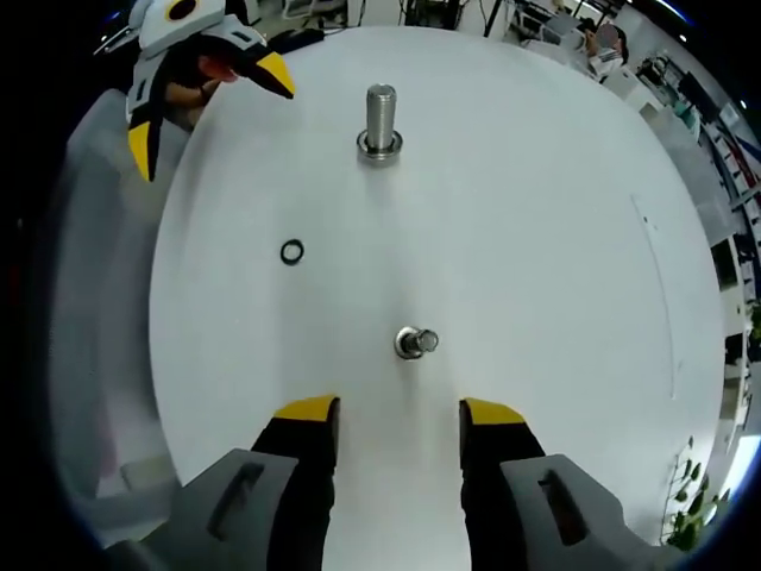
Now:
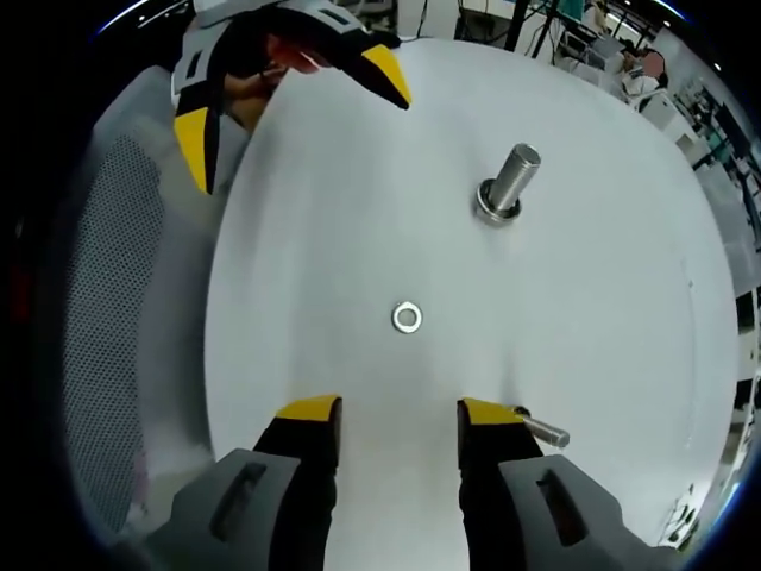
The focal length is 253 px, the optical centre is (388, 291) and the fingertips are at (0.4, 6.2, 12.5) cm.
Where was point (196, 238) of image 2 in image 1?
[142, 227]
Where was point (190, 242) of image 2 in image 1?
[139, 229]
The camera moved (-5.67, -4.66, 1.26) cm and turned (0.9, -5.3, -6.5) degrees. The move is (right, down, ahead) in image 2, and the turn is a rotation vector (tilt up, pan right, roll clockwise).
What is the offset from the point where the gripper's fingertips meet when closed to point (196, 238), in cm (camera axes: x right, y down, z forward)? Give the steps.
Match in image 1: (142, 227)
Lens distortion: too large to triangulate
Depth ≈ 17.3 cm
Right of the camera ≈ -17.1 cm
Down from the camera ≈ -4.7 cm
From the fingertips = (right, down, depth) - fingertips = (-17.1, -4.7, 17.3) - (0.4, 6.2, 12.5) = (-17.5, -10.9, 4.8) cm
Is that point where the fingertips would close? no
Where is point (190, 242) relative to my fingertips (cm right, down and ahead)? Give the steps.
Match in image 1: (139, 229)
Lens distortion: too large to triangulate
Depth ≈ 16.9 cm
Right of the camera ≈ -17.5 cm
Down from the camera ≈ -4.3 cm
From the fingertips = (right, down, depth) - fingertips = (-17.5, -4.3, 16.9) - (0.4, 6.2, 12.5) = (-17.9, -10.5, 4.4) cm
Is that point where the fingertips would close? no
